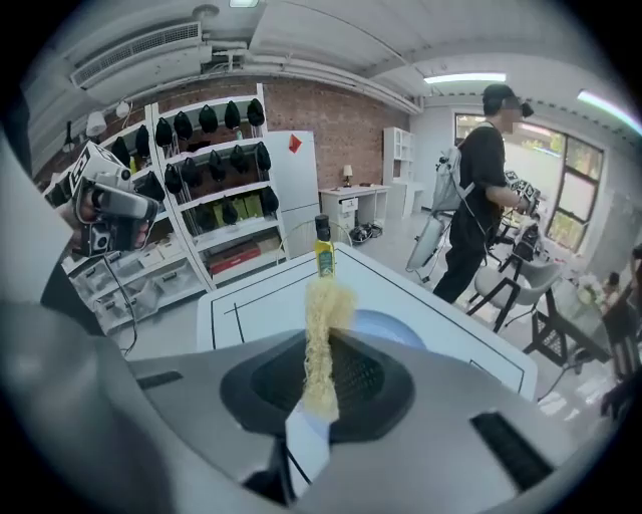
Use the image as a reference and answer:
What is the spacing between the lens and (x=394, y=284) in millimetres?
419

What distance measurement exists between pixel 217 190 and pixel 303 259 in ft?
5.847

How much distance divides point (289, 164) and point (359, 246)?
141.8 cm

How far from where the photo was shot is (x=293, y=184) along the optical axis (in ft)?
5.107

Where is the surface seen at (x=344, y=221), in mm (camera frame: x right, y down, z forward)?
(358, -490, 2225)

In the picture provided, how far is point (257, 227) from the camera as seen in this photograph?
1508 millimetres

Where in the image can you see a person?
(480, 192)

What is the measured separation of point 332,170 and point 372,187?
743mm

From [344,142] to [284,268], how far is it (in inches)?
103.41

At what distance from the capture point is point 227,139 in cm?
139.4

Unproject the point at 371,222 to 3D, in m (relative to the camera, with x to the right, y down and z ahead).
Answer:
(0.899, -0.559, 2.566)

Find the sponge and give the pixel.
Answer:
(321, 310)

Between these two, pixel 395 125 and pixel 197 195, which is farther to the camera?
pixel 395 125

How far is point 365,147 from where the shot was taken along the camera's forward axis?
8.033 ft

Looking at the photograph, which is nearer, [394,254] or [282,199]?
[282,199]

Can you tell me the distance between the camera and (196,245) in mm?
1295

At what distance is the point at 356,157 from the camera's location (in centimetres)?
245.2

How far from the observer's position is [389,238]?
2.295 meters

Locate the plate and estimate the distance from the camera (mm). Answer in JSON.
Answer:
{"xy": [390, 328], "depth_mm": 284}

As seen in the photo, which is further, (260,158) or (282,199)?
(282,199)
